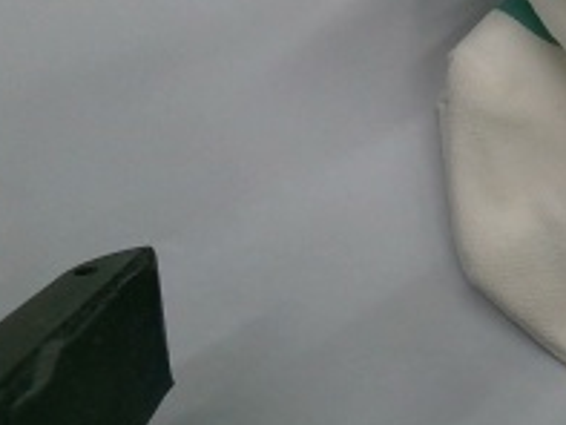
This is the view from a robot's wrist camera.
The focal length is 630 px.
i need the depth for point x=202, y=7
15.4 centimeters
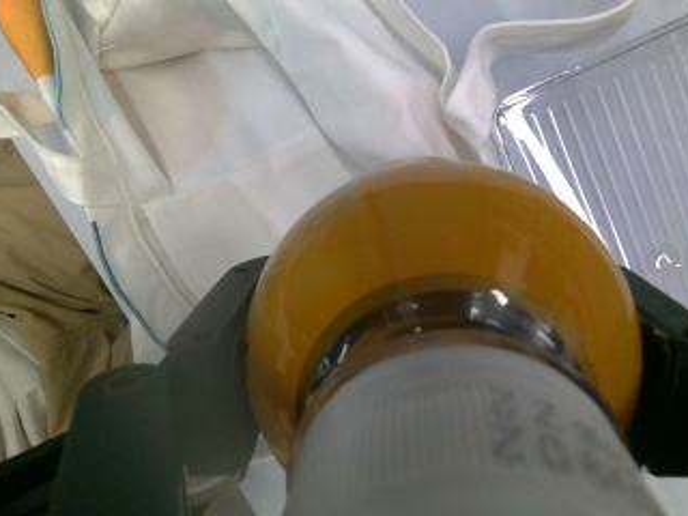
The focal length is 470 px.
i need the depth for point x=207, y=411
7.7 centimeters
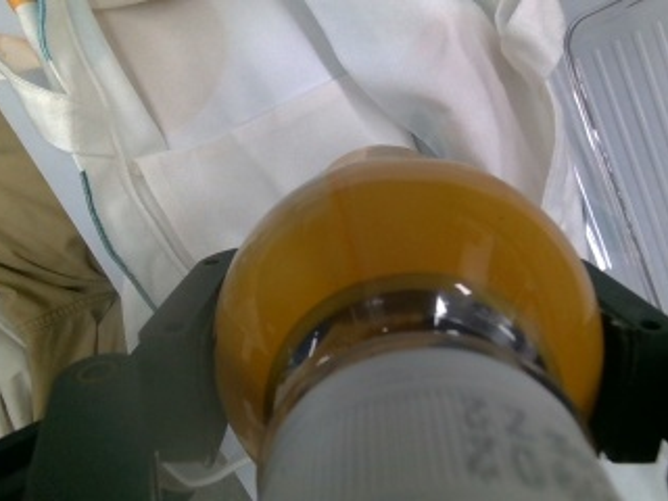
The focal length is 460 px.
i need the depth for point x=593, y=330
7.6 centimeters
